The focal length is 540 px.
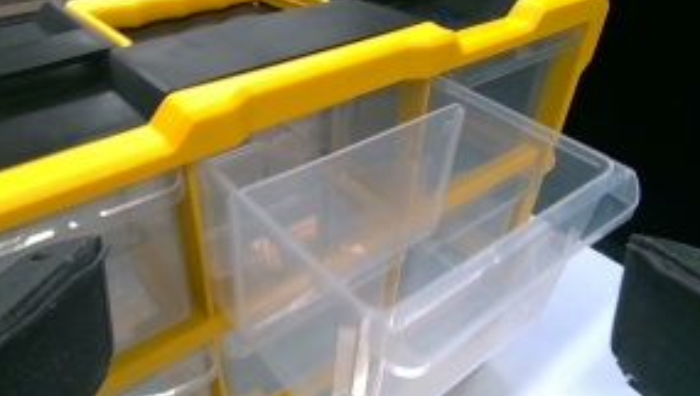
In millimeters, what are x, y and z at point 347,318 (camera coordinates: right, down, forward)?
(-1, 31, 137)

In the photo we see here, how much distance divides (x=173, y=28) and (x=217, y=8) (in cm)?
3.4

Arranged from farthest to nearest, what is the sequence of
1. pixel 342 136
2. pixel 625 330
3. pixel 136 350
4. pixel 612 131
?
1. pixel 612 131
2. pixel 342 136
3. pixel 136 350
4. pixel 625 330

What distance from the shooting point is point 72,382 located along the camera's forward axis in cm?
7.6

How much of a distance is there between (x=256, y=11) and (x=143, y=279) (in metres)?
0.17

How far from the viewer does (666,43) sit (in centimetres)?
108.3

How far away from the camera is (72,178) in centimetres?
14.4

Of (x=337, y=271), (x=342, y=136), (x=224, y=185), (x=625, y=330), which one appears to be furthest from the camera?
(x=342, y=136)

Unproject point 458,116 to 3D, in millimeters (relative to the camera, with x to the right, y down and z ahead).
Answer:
(45, -34, 233)

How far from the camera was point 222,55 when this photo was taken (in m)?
0.20

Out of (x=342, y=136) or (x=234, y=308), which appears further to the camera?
(x=342, y=136)

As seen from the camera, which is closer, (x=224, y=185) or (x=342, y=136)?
(x=224, y=185)

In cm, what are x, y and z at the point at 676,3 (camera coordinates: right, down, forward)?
(59.1, -35.2, 104.2)

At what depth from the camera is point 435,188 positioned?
0.25 meters

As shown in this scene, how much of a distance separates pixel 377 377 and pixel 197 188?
9.1cm

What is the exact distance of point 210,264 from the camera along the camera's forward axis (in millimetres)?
203

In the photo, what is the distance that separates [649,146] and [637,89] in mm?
124

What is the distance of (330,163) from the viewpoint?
19.1 cm

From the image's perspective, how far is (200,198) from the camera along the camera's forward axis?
18.4cm

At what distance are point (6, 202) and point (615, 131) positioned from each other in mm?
1290

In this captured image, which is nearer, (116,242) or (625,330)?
(625,330)

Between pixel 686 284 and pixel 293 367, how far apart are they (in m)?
0.13

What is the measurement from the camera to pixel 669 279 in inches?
3.24
